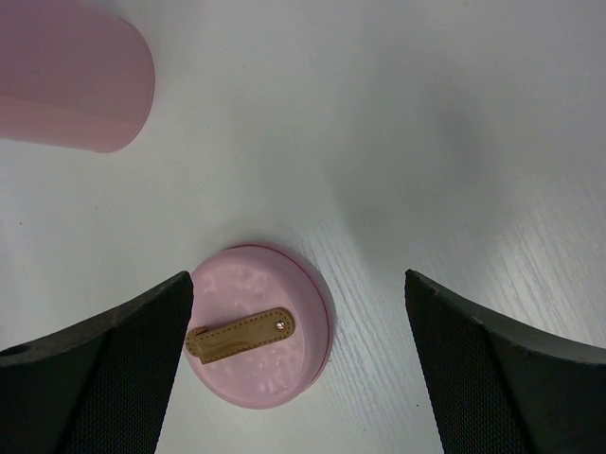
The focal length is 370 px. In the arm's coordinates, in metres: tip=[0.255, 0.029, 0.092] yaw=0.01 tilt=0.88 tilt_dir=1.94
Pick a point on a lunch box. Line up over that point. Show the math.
Lunch box: pixel (71, 76)
Spot straight below the gripper: (352, 254)
Offset right in the picture ≈ -0.154 m
Offset up in the picture ≈ 0.109 m
Picture right, in the arm's axes = (cos(yaw), sin(yaw)) = (cos(0.01), sin(0.01)) = (1.000, 0.010)
Picture up, in the arm's axes = (-sin(yaw), cos(yaw)) = (-0.010, 1.000)
Move = offset right × picture right + offset up × picture up = -0.154 × (1.000, 0.010) + 0.109 × (-0.010, 1.000) = (-0.155, 0.107) m
Target = tip + move = (0.255, 0.029) + (-0.155, 0.107) = (0.100, 0.136) m
Length of the move = √((-0.155)² + 0.107²) = 0.188 m
Lined up before the move (within 0.02 m)? 0.188 ≥ 0.02, so no
